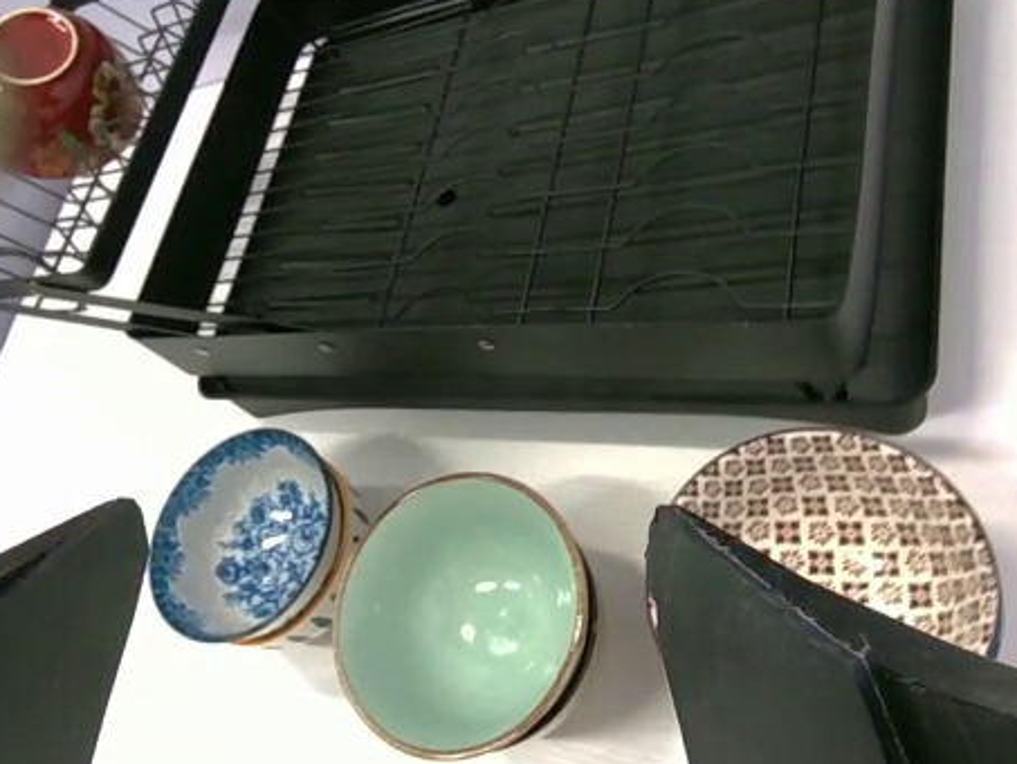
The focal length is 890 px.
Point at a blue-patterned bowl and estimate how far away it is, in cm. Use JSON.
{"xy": [243, 535], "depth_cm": 51.6}
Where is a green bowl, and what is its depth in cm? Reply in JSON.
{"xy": [465, 612], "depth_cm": 41.6}
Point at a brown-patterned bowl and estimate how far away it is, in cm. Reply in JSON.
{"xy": [836, 531], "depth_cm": 35.4}
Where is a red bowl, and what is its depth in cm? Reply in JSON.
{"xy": [57, 86], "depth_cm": 55.5}
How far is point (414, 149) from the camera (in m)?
0.588
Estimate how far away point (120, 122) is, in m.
0.587
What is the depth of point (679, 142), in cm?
47.8
